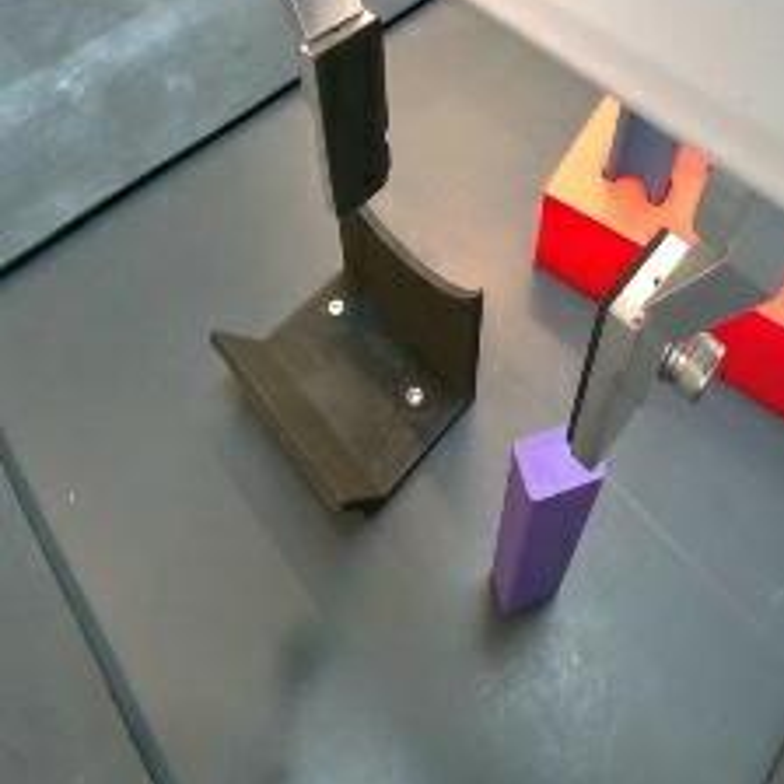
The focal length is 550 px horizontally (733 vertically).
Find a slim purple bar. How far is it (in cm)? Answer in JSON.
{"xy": [547, 498], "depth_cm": 20.7}
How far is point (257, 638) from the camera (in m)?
0.283
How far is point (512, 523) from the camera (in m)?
0.235
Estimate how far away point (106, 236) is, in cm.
40.8
